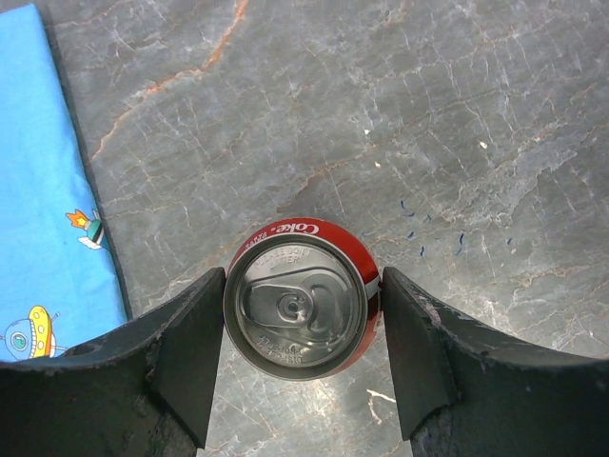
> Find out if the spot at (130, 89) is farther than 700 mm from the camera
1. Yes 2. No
2
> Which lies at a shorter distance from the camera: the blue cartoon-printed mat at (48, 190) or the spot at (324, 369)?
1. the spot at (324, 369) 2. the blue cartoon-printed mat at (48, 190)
1
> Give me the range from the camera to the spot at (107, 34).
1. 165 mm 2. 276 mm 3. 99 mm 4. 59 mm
2
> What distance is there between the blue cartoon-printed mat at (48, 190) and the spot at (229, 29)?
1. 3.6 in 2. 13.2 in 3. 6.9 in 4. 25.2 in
3
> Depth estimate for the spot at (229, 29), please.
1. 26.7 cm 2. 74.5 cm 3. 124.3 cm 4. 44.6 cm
1
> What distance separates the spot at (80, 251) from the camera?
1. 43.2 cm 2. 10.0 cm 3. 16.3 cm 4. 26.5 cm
4
